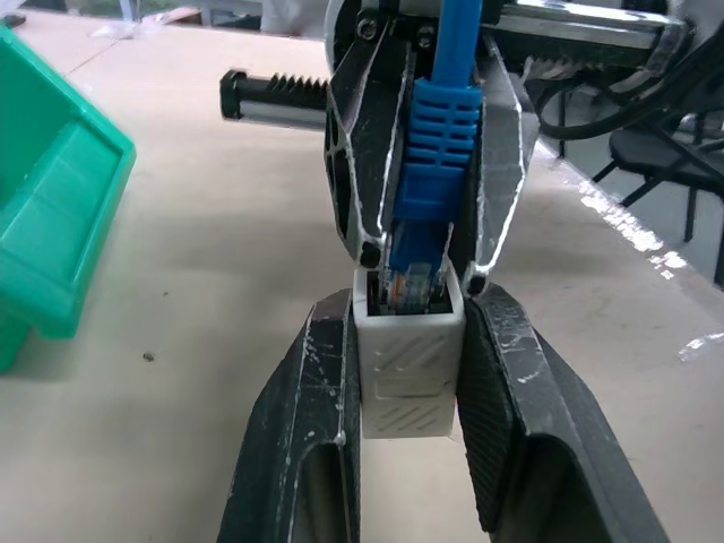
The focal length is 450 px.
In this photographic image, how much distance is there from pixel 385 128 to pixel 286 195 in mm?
144

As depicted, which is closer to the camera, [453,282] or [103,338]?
[453,282]

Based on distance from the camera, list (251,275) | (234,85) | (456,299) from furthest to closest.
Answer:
(251,275)
(234,85)
(456,299)

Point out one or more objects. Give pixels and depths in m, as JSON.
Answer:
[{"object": "white coupler", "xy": [408, 373], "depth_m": 0.083}]

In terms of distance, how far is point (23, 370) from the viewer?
12.3cm

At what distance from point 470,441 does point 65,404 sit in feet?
0.344

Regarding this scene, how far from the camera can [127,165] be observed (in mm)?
190

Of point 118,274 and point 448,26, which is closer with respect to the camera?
point 448,26

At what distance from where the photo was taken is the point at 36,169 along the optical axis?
145mm

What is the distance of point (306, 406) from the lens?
0.205 ft

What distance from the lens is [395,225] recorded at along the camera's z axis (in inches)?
3.06

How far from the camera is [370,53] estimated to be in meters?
0.094

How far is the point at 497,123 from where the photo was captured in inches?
3.31

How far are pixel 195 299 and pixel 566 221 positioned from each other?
18.8 cm

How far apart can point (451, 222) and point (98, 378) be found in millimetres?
107

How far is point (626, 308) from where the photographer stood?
0.582 feet

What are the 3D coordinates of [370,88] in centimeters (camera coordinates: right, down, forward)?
(0.2, -3.5, 8.5)

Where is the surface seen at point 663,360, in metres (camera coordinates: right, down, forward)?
(0.106, 0.031, 0.154)
